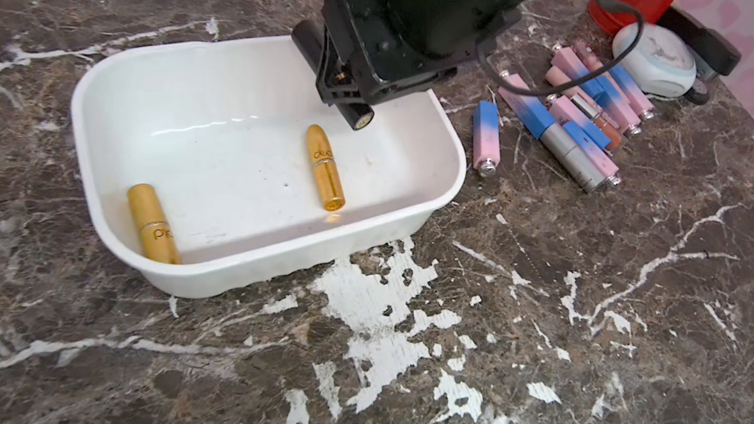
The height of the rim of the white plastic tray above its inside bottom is 6.3 centimeters.
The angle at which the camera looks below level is 54°.
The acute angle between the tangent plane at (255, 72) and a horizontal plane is 84°.
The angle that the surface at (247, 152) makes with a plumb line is 89°.
